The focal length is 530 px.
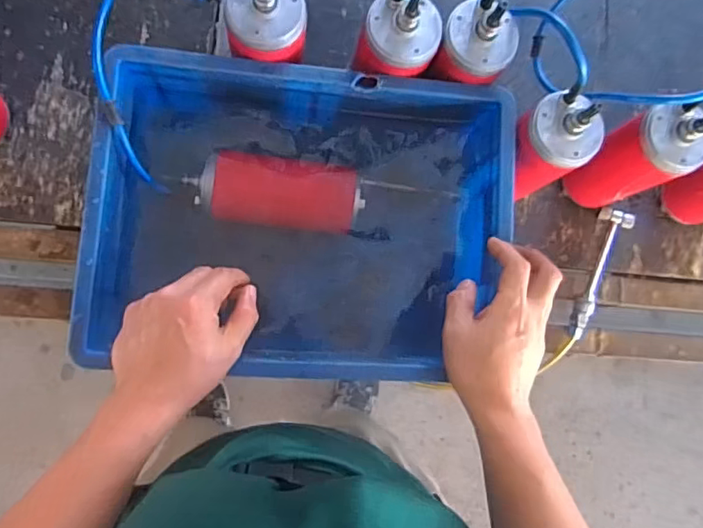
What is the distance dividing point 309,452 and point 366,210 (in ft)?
0.829

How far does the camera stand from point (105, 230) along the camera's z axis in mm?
484

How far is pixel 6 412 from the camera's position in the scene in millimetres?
1249

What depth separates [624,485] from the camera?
1.424 metres

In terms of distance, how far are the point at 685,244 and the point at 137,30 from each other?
74.5cm

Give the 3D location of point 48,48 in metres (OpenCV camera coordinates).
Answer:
(-0.355, -0.253, 0.618)

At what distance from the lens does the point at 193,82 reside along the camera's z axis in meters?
0.514

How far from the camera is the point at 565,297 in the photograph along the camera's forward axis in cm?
66.9

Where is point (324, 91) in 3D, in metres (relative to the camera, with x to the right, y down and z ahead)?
(-0.027, -0.170, 0.521)

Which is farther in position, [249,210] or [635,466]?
[635,466]

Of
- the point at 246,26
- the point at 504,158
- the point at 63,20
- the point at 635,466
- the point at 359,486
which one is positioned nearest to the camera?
the point at 359,486

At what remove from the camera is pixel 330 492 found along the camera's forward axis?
13.96 inches

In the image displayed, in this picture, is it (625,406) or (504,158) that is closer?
(504,158)

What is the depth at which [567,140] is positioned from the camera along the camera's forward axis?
0.508 m

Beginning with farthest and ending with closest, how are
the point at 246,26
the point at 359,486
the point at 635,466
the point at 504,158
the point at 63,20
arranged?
the point at 635,466 > the point at 63,20 > the point at 504,158 > the point at 246,26 > the point at 359,486

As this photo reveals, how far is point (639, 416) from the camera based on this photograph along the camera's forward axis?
144.0 centimetres

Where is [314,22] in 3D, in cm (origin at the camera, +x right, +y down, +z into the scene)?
(-4.6, -30.2, 66.1)

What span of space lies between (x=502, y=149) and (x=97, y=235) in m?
0.394

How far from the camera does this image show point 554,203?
2.259 ft

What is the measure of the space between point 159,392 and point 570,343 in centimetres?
48.8

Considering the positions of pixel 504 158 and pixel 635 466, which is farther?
pixel 635 466

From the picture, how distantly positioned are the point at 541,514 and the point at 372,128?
390mm

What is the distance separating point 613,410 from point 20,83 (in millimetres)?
1501
